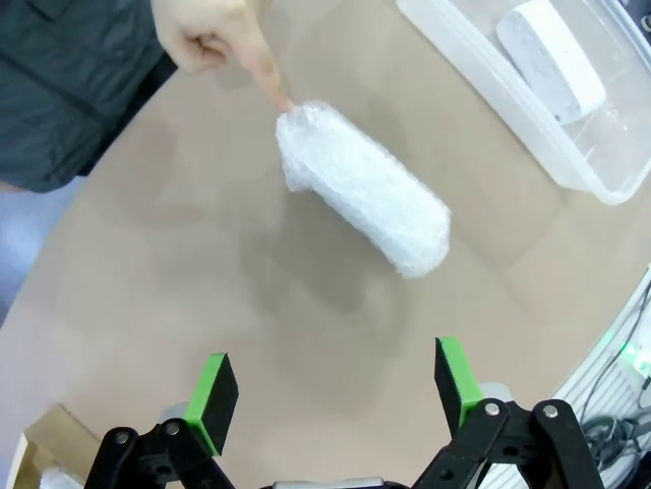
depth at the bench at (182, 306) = 37.2 centimeters.
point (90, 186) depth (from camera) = 35.5 centimeters.
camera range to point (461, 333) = 38.5 centimeters.
